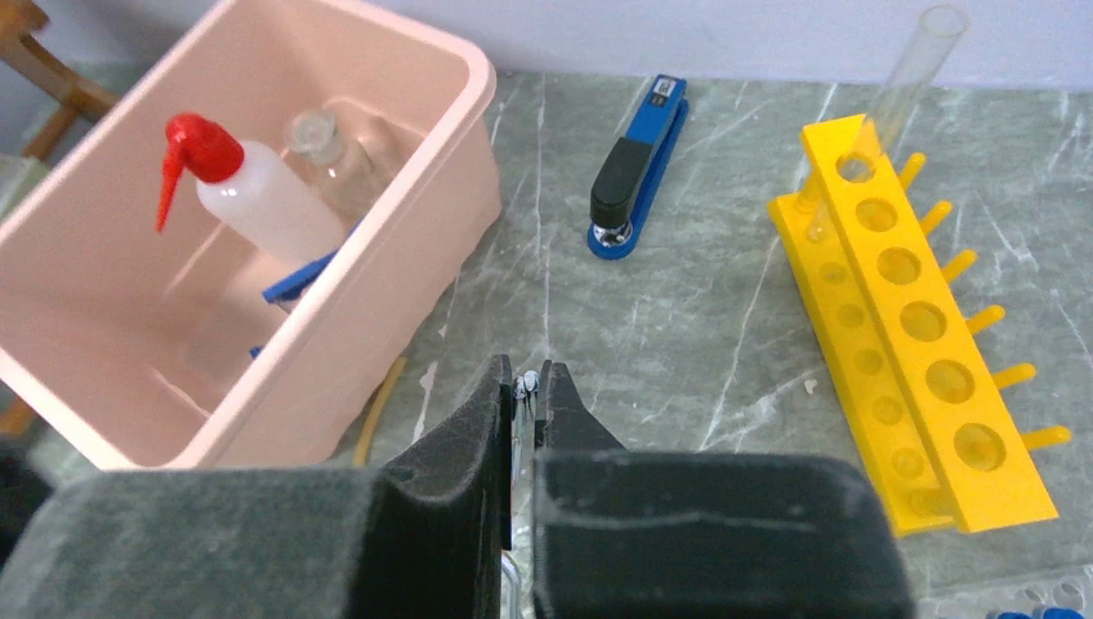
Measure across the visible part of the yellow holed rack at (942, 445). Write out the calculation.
Physical span ≈ 22.6 cm
Edge pixels: (820, 124), (1002, 526)
Span in pixels = √((1002 - 820)² + (526 - 124)²) = 441 px
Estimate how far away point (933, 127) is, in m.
0.422
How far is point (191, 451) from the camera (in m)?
0.255
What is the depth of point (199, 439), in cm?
25.7
